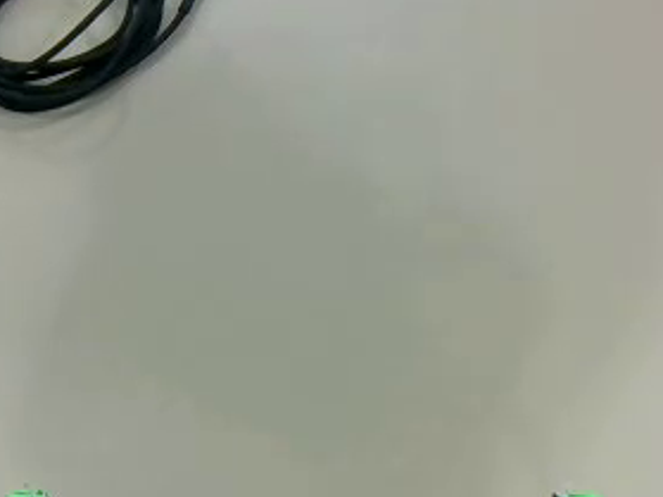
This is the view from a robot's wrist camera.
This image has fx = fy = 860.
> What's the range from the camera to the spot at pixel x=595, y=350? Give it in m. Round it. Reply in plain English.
The spot at pixel x=595, y=350 appears at a camera distance of 0.39 metres.
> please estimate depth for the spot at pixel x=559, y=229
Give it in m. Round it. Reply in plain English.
The spot at pixel x=559, y=229 is at a depth of 0.42 metres.
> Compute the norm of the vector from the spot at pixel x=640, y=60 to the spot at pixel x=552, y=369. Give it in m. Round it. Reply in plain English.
The distance of the spot at pixel x=640, y=60 from the spot at pixel x=552, y=369 is about 0.21 metres.
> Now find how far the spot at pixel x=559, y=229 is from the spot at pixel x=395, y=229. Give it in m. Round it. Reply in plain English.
The straight-line distance between the spot at pixel x=395, y=229 and the spot at pixel x=559, y=229 is 0.08 metres.
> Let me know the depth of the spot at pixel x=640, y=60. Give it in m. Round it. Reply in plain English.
The z-distance from the camera to the spot at pixel x=640, y=60 is 0.48 metres.
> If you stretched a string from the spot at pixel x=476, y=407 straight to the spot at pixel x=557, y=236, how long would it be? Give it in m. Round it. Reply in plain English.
The 3D distance between the spot at pixel x=476, y=407 and the spot at pixel x=557, y=236 comes to 0.10 metres.
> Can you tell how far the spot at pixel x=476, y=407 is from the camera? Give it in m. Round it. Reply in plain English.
The distance from the camera to the spot at pixel x=476, y=407 comes out to 0.37 metres.
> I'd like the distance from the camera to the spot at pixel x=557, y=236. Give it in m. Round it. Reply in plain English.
By my estimate, the spot at pixel x=557, y=236 is 0.42 metres from the camera.
